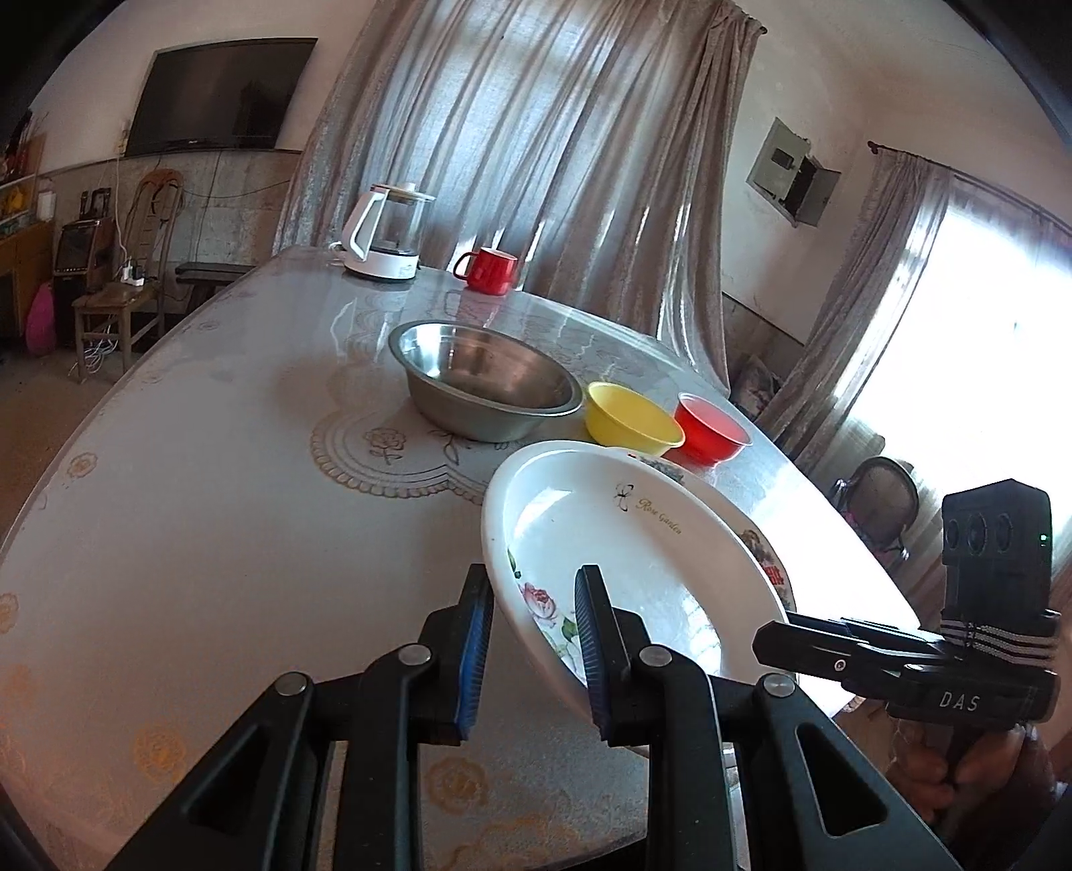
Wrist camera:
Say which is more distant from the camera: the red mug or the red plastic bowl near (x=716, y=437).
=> the red mug
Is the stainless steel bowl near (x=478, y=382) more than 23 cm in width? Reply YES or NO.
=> NO
